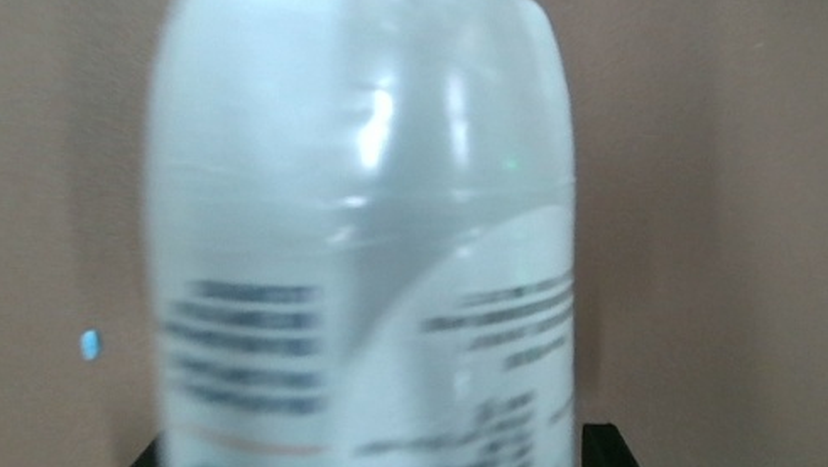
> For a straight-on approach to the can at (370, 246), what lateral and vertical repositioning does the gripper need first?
Left 0.0 inches, up 2.2 inches.
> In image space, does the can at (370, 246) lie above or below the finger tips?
Above.
